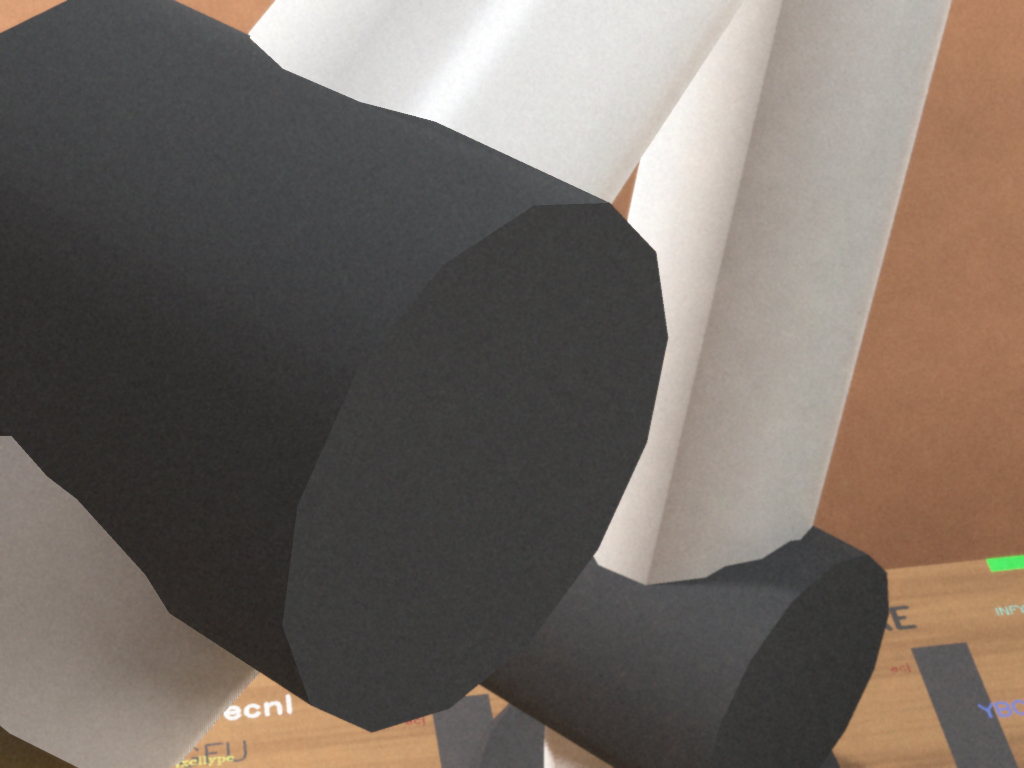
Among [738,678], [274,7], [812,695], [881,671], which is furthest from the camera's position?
[881,671]

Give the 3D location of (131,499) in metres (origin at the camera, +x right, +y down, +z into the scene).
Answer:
(-0.060, 0.018, 0.386)

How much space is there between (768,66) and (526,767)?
278mm

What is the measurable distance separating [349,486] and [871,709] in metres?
0.54

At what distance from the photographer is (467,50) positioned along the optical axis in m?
0.42

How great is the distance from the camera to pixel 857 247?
0.68 metres

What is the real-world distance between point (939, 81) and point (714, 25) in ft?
2.31

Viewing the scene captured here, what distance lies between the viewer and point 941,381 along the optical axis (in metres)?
1.27

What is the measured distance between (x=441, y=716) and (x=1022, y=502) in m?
0.56

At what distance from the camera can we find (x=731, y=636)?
2.293ft

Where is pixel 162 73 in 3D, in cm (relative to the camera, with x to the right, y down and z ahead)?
(-5.9, -5.2, 40.8)

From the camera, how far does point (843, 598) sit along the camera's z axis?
0.73 m

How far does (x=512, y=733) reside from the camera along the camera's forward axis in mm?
824

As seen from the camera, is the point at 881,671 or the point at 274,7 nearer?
the point at 274,7

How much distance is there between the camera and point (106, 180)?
0.39m

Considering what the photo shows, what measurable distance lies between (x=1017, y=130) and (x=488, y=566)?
0.82 m

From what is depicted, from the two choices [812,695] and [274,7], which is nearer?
[274,7]

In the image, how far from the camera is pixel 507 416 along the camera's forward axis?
39.7 centimetres

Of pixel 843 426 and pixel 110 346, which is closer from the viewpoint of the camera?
pixel 110 346

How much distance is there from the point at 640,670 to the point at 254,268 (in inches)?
14.14

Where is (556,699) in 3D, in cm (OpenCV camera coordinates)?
(1.3, 9.5, 73.4)

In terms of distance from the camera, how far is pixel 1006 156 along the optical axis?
46.89 inches

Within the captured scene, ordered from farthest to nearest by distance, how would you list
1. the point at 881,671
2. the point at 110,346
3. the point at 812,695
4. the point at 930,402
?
the point at 930,402 > the point at 881,671 > the point at 812,695 > the point at 110,346
